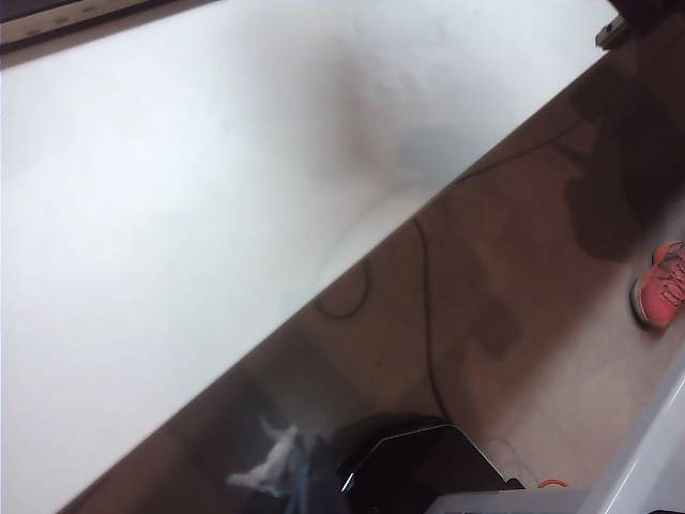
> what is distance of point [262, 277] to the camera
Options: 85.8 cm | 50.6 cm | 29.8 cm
29.8 cm
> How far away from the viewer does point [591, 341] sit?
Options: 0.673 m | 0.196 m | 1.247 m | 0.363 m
1.247 m
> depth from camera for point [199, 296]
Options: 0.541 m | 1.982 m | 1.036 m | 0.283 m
0.283 m
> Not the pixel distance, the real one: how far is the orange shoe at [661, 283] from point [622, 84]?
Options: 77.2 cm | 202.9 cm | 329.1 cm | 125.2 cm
77.2 cm
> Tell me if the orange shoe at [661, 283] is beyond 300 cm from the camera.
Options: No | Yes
No
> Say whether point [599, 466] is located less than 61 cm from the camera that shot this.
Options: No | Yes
No
